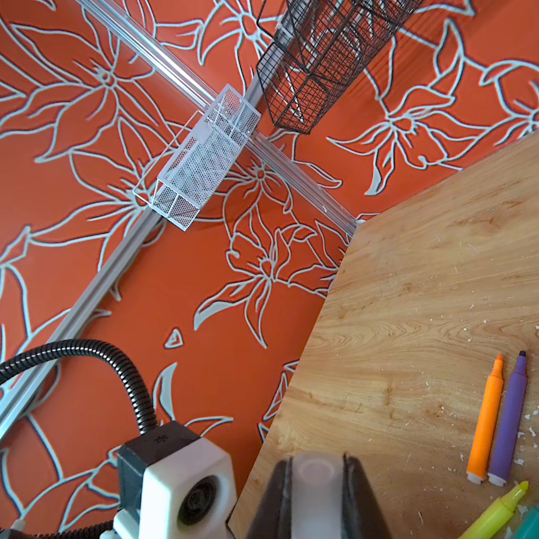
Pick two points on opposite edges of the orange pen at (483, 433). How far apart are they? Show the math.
Actual size ≈ 12.4 cm
Edge pixels: (474, 482), (499, 354)
Size in pixels = √((499 - 474)² + (482 - 354)²) = 130 px
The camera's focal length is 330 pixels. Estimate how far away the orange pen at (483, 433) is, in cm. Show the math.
Depth = focal length × actual size / size in pixels = 330 × 12.4 / 130 = 31.5 cm
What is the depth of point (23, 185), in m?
0.591
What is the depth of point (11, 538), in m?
0.173
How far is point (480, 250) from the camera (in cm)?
48.3
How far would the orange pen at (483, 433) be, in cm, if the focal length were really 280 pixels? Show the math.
Depth = focal length × actual size / size in pixels = 280 × 12.4 / 130 = 26.7 cm
